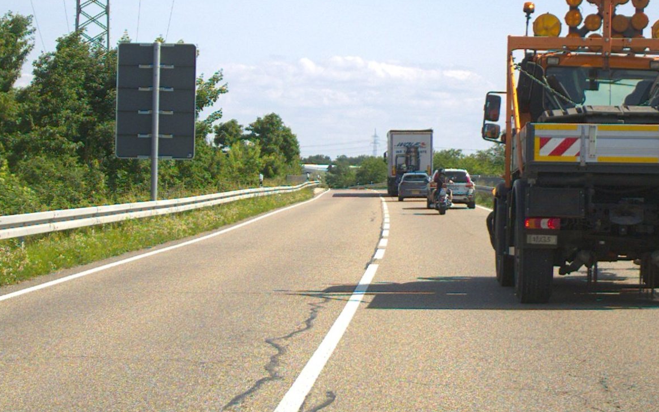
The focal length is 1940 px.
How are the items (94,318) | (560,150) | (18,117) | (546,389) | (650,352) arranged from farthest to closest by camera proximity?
1. (18,117)
2. (560,150)
3. (94,318)
4. (650,352)
5. (546,389)

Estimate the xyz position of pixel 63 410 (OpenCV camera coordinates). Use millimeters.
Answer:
(-1639, 1250, 11923)

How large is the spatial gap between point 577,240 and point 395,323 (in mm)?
2958

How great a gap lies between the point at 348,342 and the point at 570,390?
11.9 feet

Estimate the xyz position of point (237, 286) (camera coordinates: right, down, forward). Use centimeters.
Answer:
(-114, 98, 2390)

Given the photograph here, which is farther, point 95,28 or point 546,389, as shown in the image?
point 95,28

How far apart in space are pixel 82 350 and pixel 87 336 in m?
1.15

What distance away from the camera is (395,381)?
13.8 meters

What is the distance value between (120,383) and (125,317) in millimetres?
5457

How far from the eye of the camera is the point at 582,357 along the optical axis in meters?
15.6

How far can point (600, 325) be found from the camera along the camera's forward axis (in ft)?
61.1

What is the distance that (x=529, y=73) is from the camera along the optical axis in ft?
73.4

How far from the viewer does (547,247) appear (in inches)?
811

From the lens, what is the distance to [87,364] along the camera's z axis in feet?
48.2

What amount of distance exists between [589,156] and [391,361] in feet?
20.0

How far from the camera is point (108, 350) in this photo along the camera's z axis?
50.8 ft

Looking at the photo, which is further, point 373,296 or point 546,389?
point 373,296

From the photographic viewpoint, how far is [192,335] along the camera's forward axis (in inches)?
670

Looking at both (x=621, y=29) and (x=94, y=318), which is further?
(x=621, y=29)

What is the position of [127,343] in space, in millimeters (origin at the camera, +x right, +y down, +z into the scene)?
(-1703, 1148, 16315)

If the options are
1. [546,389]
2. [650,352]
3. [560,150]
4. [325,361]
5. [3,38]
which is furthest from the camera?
[3,38]

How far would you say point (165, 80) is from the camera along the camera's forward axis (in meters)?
55.3

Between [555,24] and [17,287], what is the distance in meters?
7.15
